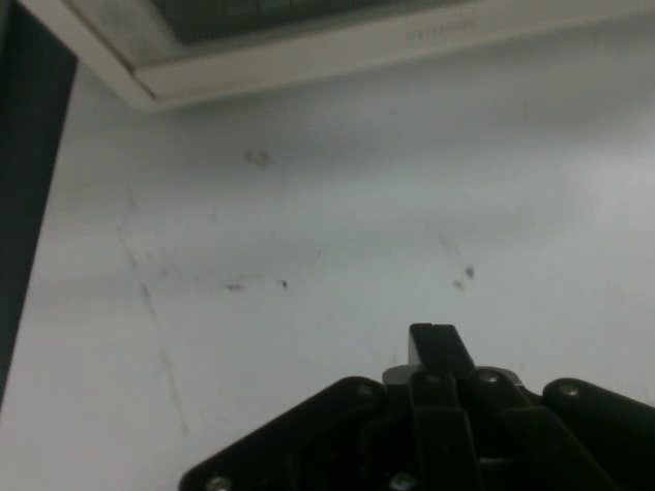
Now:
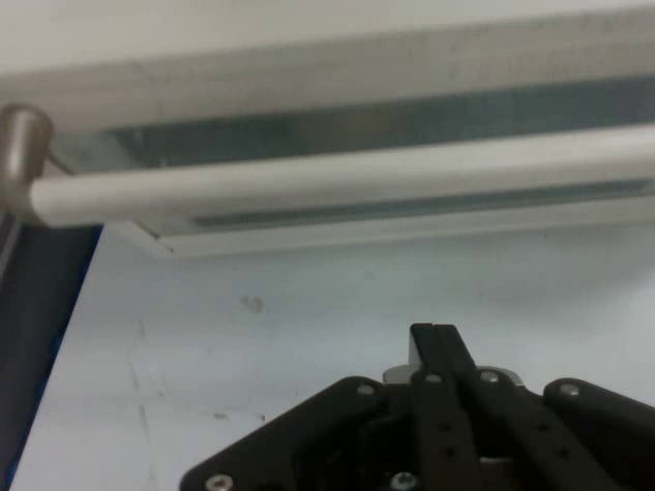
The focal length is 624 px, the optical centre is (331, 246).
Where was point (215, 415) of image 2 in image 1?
[229, 286]
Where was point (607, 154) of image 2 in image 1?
out of view
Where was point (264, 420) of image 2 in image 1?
[286, 286]
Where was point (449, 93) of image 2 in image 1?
out of view
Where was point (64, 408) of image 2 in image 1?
[54, 298]
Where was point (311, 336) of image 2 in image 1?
[331, 188]
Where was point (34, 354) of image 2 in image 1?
[11, 242]
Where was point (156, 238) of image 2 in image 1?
[131, 71]
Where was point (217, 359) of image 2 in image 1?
[224, 225]
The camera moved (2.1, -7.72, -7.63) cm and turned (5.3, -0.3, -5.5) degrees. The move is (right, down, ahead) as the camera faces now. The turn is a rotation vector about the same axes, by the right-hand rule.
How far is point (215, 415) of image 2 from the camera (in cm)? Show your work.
In image 1: (229, 286)
Lens distortion: small
Without the rotation = (229, 286) rotated by (-5.3, 0.3, 5.5) degrees = (225, 334)
Parallax in y = 334 − 415 = -81 px
Pixels from centre = 334 − 246 = 88 px
Depth = (focal length × move down − pixels from centre × move ahead) ÷ parallax = (624 × (-7.72) − 88 × (-7.63)) ÷ (-81) = (-4817.28 − (-671.44)) ÷ (-81) = -4145.84 ÷ (-81) = 51.2 cm
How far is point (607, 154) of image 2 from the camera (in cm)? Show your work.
In image 1: out of view, so can't triangulate
Depth ≈ 24.3 cm
